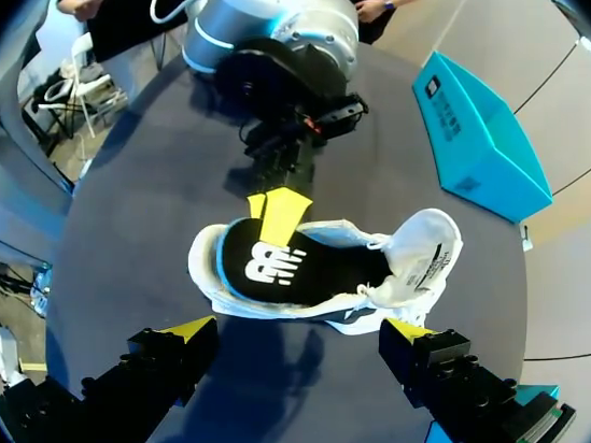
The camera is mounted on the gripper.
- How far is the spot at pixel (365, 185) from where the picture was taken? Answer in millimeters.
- 326 mm
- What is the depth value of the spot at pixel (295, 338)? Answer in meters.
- 0.233 m
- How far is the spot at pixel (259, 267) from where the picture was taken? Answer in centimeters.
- 14.9 cm
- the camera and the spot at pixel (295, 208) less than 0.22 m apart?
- Yes
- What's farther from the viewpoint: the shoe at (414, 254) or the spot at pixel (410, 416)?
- The spot at pixel (410, 416)
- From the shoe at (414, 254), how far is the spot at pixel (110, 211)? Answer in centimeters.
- 38.0 cm
